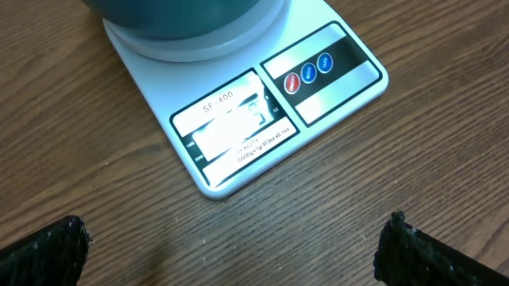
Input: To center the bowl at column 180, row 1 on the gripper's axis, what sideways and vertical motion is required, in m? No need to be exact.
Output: Left: 0.03 m / up: 0.06 m.
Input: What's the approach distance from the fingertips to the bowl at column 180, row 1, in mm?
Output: About 94 mm.
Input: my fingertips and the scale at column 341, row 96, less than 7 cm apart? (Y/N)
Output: N.
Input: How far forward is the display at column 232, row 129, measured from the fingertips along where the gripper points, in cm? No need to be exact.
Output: About 11 cm.
